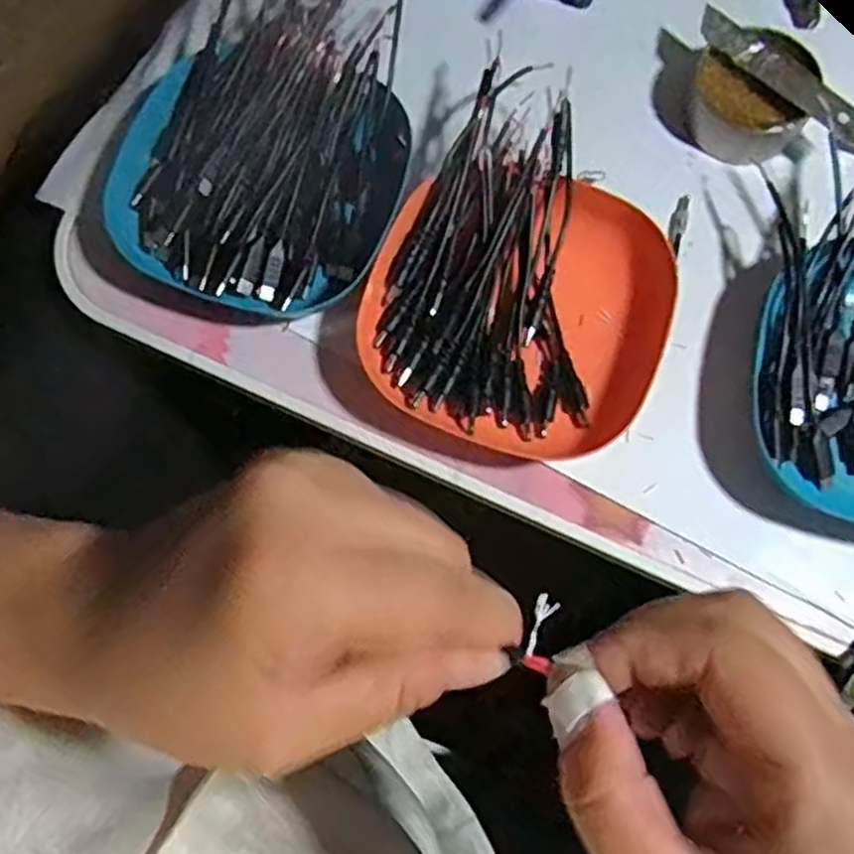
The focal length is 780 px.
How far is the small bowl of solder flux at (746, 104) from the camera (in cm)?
40.4
